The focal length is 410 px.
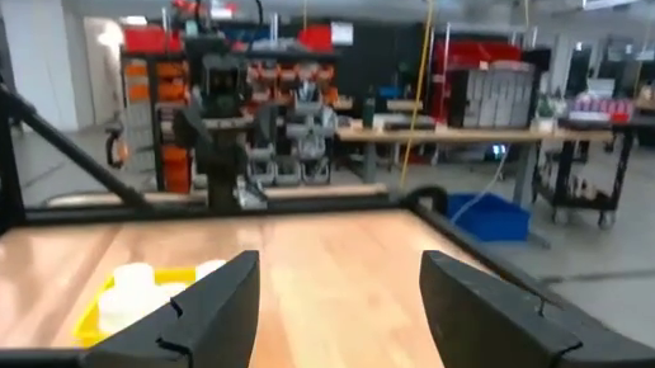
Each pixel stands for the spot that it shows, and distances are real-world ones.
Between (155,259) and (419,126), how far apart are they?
2.260 m

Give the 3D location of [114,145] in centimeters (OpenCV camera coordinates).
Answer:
(-176.9, -32.2, 327.8)

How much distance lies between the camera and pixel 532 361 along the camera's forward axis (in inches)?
2.49

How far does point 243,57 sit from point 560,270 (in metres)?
2.494

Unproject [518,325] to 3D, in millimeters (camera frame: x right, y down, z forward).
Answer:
(30, 23, 67)

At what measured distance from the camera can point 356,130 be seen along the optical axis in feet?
8.625

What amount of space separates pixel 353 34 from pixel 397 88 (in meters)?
0.869

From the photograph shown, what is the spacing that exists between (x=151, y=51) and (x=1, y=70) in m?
2.077

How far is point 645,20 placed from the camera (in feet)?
16.007

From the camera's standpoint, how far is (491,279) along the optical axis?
86 mm

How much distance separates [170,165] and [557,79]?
14.827 feet

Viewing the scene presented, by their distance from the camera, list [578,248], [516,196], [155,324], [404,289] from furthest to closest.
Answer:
[516,196] → [578,248] → [404,289] → [155,324]

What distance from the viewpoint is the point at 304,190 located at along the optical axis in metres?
0.892

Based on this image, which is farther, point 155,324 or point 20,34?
point 20,34

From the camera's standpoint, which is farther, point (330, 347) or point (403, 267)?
point (403, 267)

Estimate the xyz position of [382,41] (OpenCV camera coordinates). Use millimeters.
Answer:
(680, -1794, 5247)

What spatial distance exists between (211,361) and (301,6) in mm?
5531

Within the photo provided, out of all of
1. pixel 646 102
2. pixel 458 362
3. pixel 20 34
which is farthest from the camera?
pixel 646 102

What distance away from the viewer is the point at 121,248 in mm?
589

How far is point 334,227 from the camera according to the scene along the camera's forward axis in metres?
0.713

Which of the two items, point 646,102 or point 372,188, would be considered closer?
point 372,188

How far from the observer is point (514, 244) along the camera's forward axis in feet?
9.373

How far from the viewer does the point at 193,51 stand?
0.560m
